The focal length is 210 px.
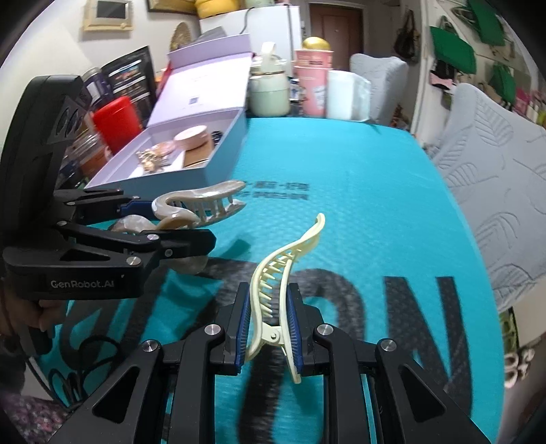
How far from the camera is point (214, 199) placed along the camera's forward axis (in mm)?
156

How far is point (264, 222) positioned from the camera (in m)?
0.219

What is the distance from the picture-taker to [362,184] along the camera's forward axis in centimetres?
24.9

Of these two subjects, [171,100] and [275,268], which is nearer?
[275,268]

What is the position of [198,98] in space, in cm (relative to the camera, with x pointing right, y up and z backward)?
(-14.6, 28.0, -35.5)

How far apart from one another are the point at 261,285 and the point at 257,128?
14.43 inches

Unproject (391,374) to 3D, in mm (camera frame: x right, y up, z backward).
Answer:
(39, -44, -46)

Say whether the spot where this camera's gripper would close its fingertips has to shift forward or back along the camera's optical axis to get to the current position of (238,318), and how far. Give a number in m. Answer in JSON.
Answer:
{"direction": "back", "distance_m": 0.046}

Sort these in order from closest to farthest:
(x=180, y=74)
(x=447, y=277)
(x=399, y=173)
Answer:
(x=447, y=277) → (x=399, y=173) → (x=180, y=74)

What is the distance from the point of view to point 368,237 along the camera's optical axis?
194 millimetres

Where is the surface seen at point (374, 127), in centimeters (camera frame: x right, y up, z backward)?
(22.0, 21.8, -35.7)

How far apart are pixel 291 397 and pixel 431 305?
0.139m

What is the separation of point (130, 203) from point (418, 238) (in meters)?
0.279

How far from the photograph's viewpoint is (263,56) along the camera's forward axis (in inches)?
12.82

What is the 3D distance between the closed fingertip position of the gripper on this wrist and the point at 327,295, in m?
0.057

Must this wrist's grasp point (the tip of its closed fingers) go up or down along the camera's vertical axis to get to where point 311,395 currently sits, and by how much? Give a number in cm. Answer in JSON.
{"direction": "down", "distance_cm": 7.4}

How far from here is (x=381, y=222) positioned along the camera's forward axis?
0.671 feet

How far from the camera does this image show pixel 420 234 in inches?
7.35

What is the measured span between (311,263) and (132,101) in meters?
0.540

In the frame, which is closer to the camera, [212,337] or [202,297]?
[212,337]

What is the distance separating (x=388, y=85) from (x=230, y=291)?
613mm

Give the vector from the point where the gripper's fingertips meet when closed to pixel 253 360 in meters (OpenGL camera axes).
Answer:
(-0.012, -0.055, -0.002)

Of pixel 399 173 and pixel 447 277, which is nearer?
pixel 447 277

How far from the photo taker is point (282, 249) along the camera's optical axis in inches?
4.93

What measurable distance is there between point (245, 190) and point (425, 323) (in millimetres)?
245

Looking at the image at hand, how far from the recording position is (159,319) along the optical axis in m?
0.154

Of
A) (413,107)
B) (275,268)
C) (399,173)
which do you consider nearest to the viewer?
(275,268)
